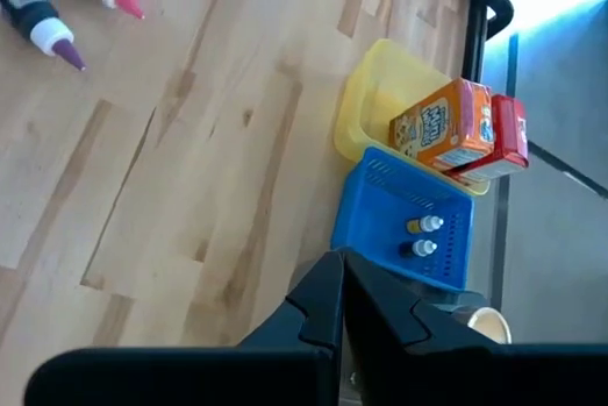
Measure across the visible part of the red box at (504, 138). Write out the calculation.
True size ~ 8.3 cm
Endpoints: (480, 179), (523, 108)
Size in the image = sqrt((523 - 480)**2 + (179 - 108)**2) = 83 px
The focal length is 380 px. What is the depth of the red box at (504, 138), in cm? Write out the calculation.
Depth = focal length * true size / size in the image = 380 * 8.3 / 83 = 38.0 cm
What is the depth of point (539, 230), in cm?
195.6
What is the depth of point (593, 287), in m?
2.064
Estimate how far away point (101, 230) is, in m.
0.313
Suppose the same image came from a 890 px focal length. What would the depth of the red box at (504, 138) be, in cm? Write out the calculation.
Depth = focal length * true size / size in the image = 890 * 8.3 / 83 = 89.0 cm
